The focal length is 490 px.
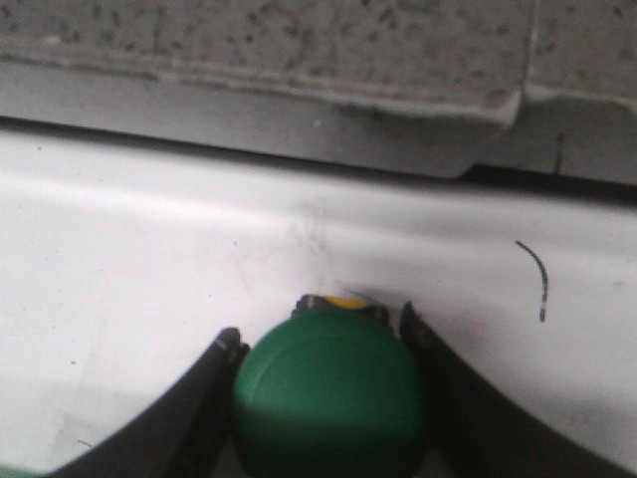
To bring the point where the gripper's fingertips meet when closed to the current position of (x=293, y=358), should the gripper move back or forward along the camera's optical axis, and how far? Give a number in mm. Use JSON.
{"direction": "back", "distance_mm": 27}

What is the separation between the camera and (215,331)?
0.169 m

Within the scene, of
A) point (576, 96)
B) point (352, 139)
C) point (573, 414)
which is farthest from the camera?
point (573, 414)

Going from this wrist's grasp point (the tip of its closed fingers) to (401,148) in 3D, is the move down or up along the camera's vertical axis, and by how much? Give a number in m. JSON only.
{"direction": "up", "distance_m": 0.049}

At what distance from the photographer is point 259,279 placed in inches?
6.71

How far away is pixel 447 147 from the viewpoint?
0.100 metres

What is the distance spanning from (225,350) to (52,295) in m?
0.104

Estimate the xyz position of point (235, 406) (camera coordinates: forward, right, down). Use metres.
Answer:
(0.090, -0.015, 0.033)

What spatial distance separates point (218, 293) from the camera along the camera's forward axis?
0.170 metres

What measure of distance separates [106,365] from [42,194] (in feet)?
0.215

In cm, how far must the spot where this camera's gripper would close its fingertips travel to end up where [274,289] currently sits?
5.7

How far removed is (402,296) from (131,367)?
9.5 cm

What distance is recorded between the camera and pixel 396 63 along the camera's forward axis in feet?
0.265

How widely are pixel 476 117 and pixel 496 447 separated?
0.164 feet

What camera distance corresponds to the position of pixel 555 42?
0.262 feet

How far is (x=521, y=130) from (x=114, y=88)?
3.01 inches

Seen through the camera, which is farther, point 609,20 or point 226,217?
point 226,217

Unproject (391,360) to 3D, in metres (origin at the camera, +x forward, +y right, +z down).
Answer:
(0.090, 0.014, 0.024)

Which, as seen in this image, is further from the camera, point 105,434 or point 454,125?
point 105,434

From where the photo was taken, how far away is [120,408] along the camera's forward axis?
166mm

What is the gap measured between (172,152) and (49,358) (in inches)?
3.23

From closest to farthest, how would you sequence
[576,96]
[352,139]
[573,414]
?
1. [576,96]
2. [352,139]
3. [573,414]

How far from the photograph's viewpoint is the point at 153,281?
0.172 m

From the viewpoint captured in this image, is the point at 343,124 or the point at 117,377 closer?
the point at 343,124

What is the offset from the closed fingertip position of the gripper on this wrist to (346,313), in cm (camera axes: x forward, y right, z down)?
(-2.0, 0.3, -1.5)

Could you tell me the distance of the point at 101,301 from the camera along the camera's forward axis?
0.563ft

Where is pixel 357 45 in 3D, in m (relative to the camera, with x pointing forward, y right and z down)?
(0.081, 0.007, -0.030)
